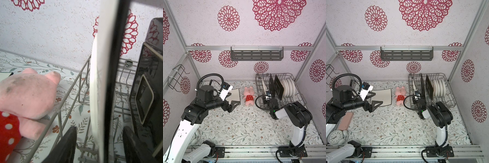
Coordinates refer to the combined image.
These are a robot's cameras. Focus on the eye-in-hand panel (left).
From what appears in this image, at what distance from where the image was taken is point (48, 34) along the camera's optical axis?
42.5cm

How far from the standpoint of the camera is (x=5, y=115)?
0.162m

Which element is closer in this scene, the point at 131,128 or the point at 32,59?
the point at 131,128

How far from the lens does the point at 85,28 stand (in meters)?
0.360

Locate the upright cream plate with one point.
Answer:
(100, 84)

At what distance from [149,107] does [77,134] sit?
0.154 metres

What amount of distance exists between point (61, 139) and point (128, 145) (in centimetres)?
5.5

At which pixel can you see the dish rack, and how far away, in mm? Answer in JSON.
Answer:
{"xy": [123, 90], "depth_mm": 324}

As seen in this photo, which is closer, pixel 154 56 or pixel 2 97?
pixel 154 56

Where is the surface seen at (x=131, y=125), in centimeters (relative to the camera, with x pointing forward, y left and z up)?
(20.7, -12.4, -10.2)

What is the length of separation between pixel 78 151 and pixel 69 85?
0.624 feet

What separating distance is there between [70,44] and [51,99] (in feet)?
0.923

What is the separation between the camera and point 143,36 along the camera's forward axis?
0.295m

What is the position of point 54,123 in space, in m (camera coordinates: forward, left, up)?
(0.223, 0.056, -0.087)

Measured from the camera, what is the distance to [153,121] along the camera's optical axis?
0.099 meters

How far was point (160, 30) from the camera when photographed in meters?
0.113

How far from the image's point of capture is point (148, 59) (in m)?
0.126

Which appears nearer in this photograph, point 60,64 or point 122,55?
point 122,55

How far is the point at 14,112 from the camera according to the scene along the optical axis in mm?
171
